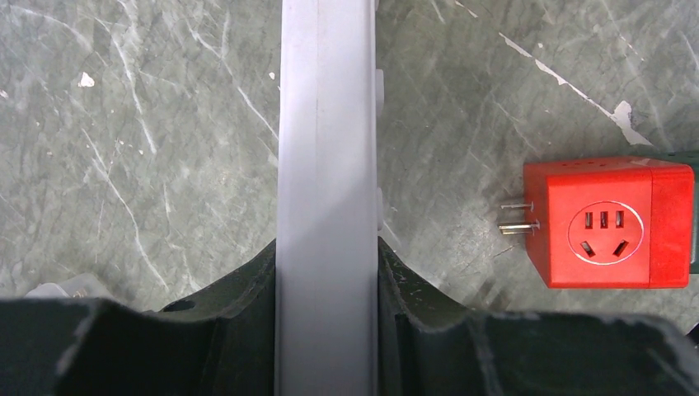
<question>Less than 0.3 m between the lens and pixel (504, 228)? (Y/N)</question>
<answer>Y.</answer>
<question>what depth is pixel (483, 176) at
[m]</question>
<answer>0.230 m.</answer>
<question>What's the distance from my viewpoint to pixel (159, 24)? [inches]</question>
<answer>9.3 in.</answer>
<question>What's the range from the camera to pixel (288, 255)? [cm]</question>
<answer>10.3 cm.</answer>
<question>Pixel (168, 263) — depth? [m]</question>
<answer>0.268 m.</answer>
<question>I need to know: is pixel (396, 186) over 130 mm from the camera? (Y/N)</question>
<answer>Y.</answer>
